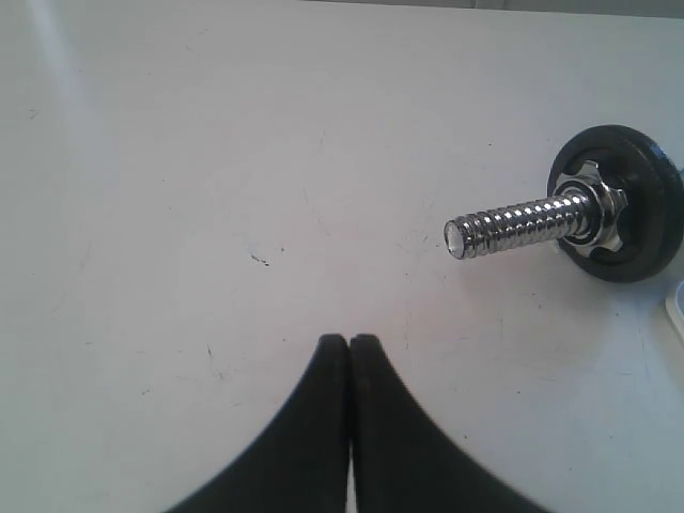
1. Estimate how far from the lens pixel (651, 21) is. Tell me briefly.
The camera sees pixel (651, 21) at a depth of 66.7 centimetres.
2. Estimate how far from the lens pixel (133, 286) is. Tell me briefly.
The camera sees pixel (133, 286) at a depth of 30.4 centimetres.
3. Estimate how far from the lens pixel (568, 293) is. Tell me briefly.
The camera sees pixel (568, 293) at a depth of 32.0 centimetres.
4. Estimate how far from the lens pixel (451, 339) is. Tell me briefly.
The camera sees pixel (451, 339) at a depth of 29.0 centimetres.
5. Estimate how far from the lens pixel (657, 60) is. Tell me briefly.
The camera sees pixel (657, 60) at a depth of 57.8 centimetres.
